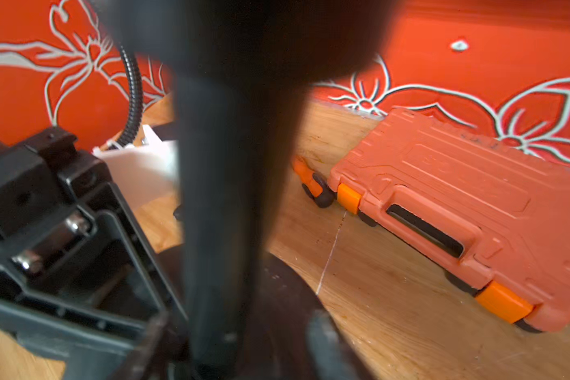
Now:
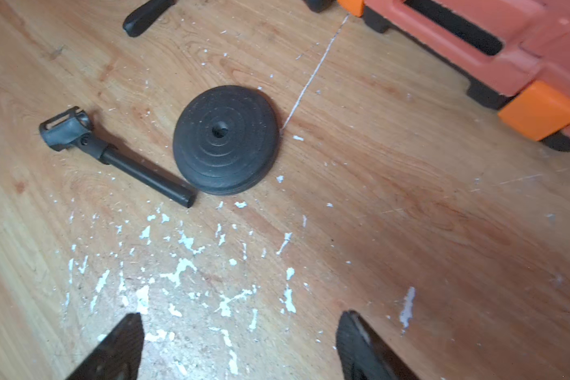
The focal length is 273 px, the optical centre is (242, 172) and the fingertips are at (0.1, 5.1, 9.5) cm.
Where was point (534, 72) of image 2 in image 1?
[489, 277]
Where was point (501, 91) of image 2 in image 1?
[472, 285]
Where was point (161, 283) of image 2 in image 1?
out of view
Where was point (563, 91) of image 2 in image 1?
[513, 292]
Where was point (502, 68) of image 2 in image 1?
[468, 271]
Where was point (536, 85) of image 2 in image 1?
[494, 285]
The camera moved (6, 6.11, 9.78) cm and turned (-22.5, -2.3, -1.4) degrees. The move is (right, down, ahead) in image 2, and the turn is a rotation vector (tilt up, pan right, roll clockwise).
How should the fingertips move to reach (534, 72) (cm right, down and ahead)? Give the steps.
Same point in image 1: (489, 277)
Lens distortion: small, but non-square pixels can throw off triangulation
Estimated depth ≈ 19.6 cm
Right of the camera ≈ 21.1 cm
Down from the camera ≈ -6.7 cm
From the fingertips = (right, down, depth) - fingertips = (21.1, -6.7, 19.6) - (0.1, 5.1, 9.5) = (21.0, -11.8, 10.1) cm
Between the fingers? no
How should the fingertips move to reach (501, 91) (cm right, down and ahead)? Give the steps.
Same point in image 1: (472, 285)
Lens distortion: small, but non-square pixels can throw off triangulation
Estimated depth ≈ 21.7 cm
Right of the camera ≈ 20.7 cm
Down from the camera ≈ -6.0 cm
From the fingertips = (right, down, depth) - fingertips = (20.7, -6.0, 21.7) - (0.1, 5.1, 9.5) = (20.6, -11.1, 12.2) cm
Between the fingers? no
